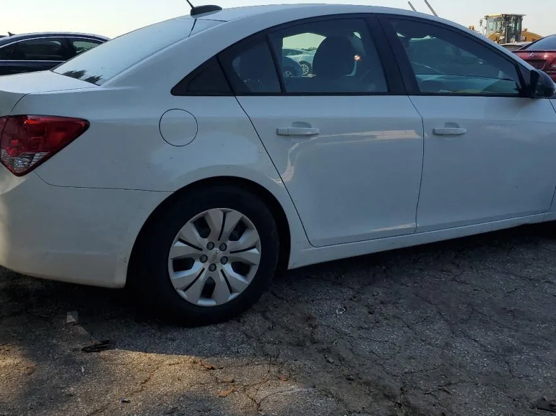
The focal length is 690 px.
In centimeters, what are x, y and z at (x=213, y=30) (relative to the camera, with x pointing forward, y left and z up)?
(343, 33, 90)

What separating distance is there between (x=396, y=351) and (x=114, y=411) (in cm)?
128

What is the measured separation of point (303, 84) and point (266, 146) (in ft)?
1.49

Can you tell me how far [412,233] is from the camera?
12.8 ft

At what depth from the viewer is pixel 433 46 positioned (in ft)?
13.2

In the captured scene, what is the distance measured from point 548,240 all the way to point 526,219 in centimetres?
57

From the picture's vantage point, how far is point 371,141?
3604mm

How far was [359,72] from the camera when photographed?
373cm

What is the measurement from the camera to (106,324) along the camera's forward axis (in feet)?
11.1

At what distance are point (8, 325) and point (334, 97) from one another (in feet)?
6.48

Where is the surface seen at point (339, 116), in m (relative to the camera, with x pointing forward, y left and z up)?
(3.52, -0.31, 0.47)

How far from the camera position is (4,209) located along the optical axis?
3000mm

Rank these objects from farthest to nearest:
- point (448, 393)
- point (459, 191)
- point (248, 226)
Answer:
1. point (459, 191)
2. point (248, 226)
3. point (448, 393)

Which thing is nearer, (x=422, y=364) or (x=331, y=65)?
(x=422, y=364)

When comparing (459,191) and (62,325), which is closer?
(62,325)

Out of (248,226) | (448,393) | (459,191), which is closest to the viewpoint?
(448,393)

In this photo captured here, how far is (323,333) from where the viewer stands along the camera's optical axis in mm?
3342

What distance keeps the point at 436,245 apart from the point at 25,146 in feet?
9.26

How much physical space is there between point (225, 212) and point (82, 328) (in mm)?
895

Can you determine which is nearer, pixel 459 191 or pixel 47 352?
pixel 47 352

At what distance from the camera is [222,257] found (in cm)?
329

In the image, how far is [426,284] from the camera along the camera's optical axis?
400 centimetres

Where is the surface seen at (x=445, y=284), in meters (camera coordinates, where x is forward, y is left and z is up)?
(4.00, -0.97, -0.44)
